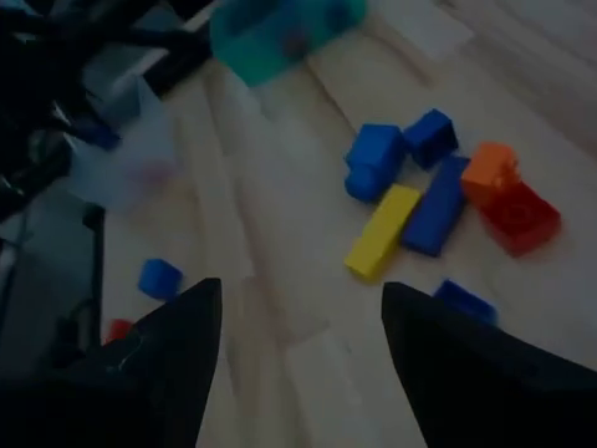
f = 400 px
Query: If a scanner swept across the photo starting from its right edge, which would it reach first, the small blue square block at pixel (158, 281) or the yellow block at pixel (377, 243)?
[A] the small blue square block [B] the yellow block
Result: B
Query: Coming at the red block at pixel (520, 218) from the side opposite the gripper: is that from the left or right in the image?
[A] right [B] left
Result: A
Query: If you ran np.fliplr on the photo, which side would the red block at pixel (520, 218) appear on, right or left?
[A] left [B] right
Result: A
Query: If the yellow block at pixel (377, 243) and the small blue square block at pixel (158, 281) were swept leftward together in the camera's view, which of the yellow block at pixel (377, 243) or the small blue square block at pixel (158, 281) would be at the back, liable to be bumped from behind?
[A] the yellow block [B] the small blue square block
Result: A
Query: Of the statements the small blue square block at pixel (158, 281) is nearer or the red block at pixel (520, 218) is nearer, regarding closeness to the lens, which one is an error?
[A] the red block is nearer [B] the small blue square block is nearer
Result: B
